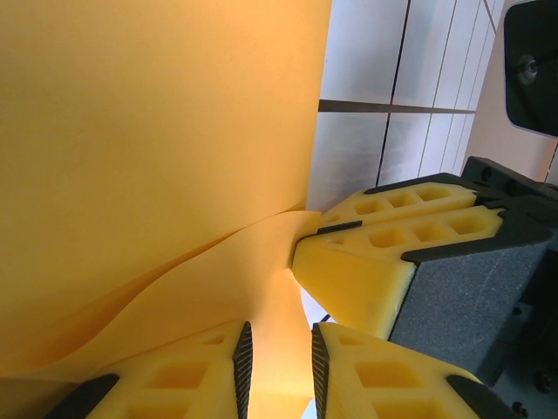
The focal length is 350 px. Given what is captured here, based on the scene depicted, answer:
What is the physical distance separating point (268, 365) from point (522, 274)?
83mm

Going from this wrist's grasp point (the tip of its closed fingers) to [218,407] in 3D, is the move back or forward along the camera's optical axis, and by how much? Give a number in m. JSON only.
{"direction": "back", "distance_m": 0.038}

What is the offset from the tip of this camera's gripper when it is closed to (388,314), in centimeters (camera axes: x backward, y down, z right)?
(-0.5, -0.5, 3.0)

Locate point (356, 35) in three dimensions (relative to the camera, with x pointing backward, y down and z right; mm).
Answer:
(-122, -63, 28)

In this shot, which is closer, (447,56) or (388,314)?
(388,314)

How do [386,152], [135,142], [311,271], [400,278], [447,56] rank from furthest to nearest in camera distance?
[447,56] → [386,152] → [311,271] → [400,278] → [135,142]

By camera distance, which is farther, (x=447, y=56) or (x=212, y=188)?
(x=447, y=56)

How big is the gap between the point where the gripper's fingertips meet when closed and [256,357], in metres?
0.023

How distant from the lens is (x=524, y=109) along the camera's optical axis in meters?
0.130

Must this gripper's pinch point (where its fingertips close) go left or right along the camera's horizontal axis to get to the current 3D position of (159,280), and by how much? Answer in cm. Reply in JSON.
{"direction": "left", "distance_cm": 2.6}

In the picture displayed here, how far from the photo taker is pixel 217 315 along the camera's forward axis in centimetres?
8.9

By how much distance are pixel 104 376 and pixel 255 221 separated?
5.2cm

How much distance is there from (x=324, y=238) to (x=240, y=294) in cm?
3.6

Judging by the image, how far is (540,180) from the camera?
20.35 inches

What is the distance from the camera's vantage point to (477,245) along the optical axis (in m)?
0.095

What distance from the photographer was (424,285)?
0.311 feet

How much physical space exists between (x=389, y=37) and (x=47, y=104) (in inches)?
5.59

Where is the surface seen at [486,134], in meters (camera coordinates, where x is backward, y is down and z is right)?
(-0.532, -0.119, 0.326)

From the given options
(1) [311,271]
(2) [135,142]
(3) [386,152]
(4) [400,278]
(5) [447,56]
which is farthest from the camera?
(5) [447,56]

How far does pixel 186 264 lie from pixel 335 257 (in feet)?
0.157

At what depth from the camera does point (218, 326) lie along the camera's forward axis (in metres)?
0.085

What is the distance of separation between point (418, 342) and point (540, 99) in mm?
93

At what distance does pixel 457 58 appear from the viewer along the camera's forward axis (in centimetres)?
28.2

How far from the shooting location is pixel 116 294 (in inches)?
2.60

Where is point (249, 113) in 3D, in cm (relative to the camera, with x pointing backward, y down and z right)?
(-8.5, -2.4, -0.7)

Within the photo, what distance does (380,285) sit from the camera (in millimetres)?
97
